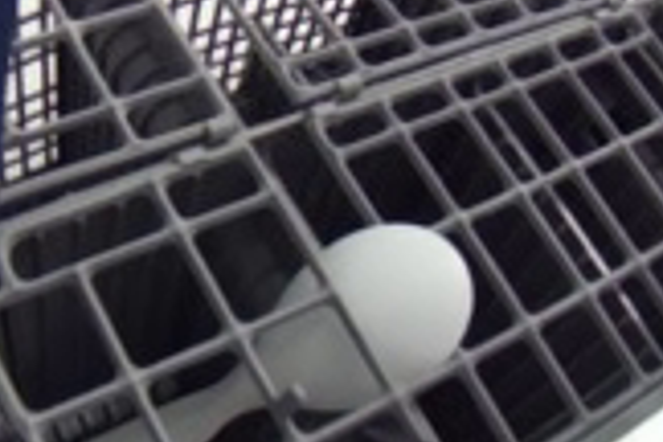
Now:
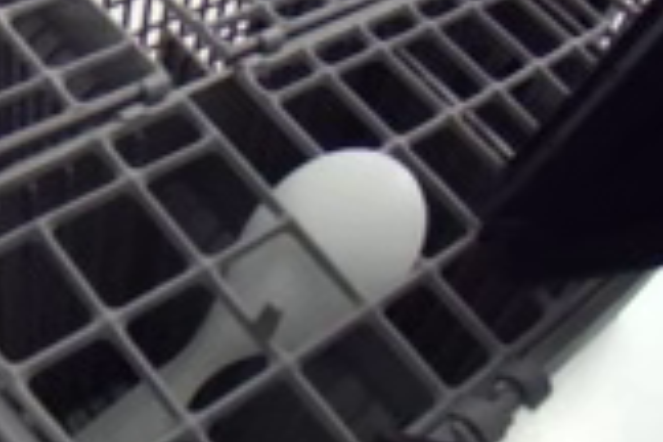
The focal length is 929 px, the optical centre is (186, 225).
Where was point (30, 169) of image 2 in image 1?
[80, 206]
